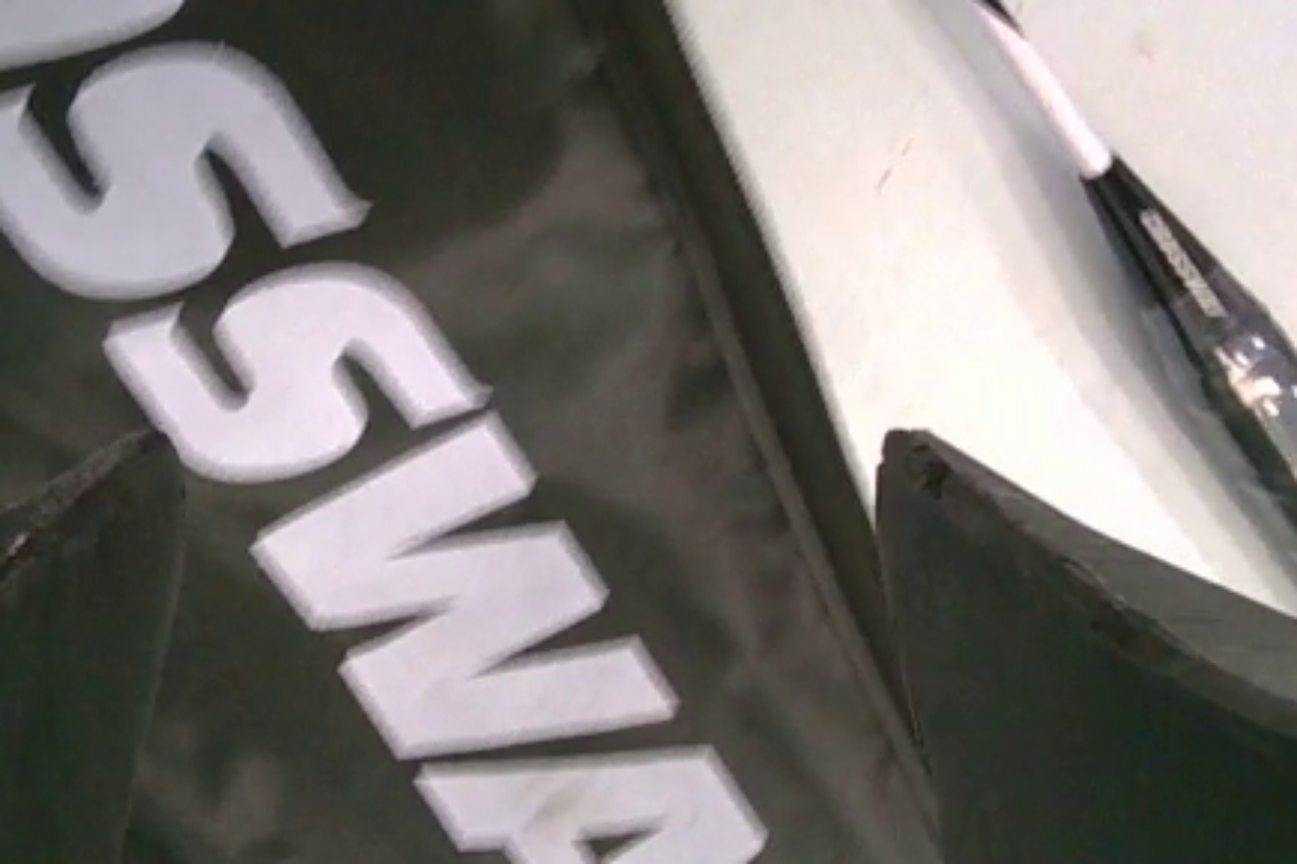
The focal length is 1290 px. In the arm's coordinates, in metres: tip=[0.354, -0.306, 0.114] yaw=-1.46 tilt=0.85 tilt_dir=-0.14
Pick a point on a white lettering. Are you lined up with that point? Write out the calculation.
White lettering: pixel (655, 802)
Going straight down, the gripper lands at: (399, 367)
Error right in the picture ≈ 0.049 m
Error up in the picture ≈ -0.087 m
Picture right, in the arm's axes = (cos(yaw), sin(yaw)) = (cos(-1.46), sin(-1.46)) = (0.111, -0.994)
Picture up, in the arm's axes = (-sin(yaw), cos(yaw)) = (0.994, 0.111)
Move = error right × picture right + error up × picture up = 0.049 × (0.111, -0.994) + (-0.087) × (0.994, 0.111) = (-0.081, -0.058) m
Goal = tip + move = (0.354, -0.306) + (-0.081, -0.058) = (0.273, -0.364) m
Length of the move = √((-0.081)² + (-0.058)²) = 0.100 m
Lined up (within 0.02 m)? 0.100 ≥ 0.02, so no
